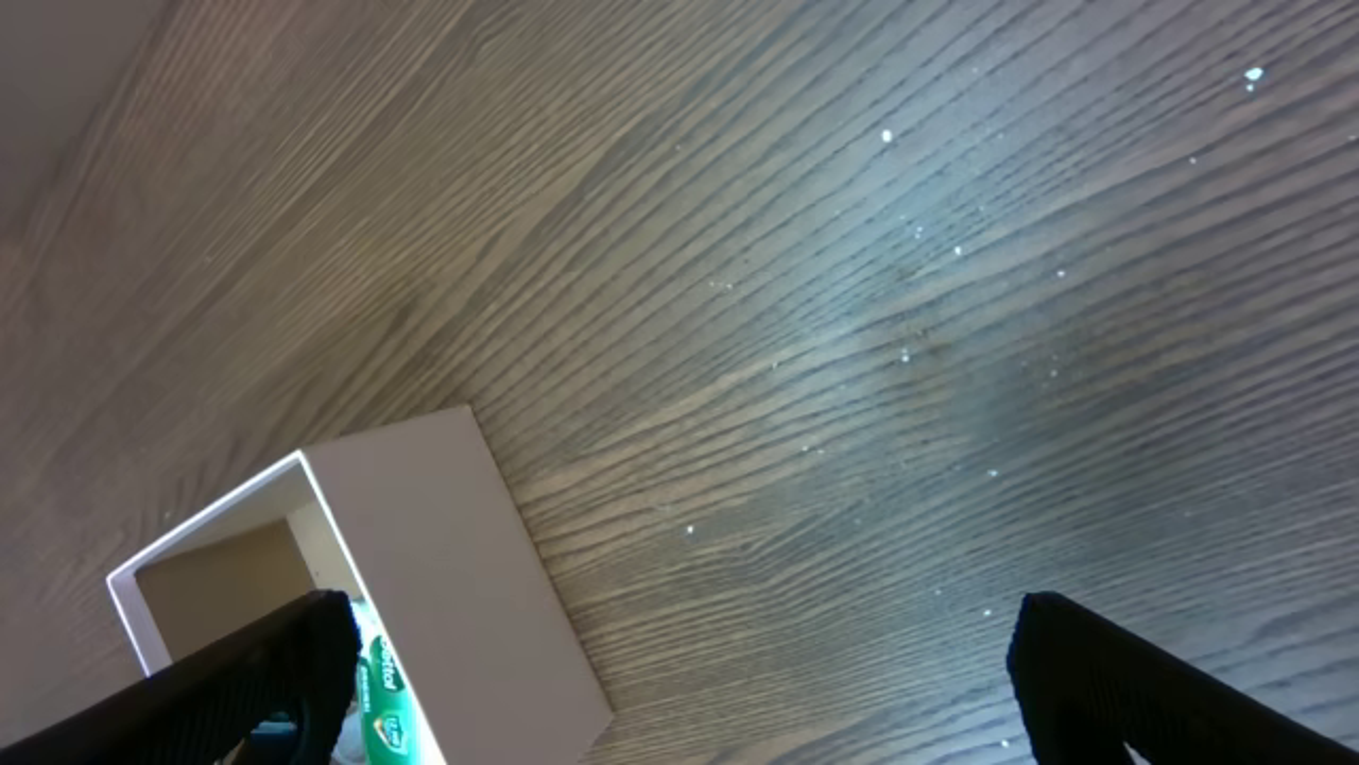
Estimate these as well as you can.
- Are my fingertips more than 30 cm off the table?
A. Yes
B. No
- B. No
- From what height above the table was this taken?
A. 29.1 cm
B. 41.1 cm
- A. 29.1 cm
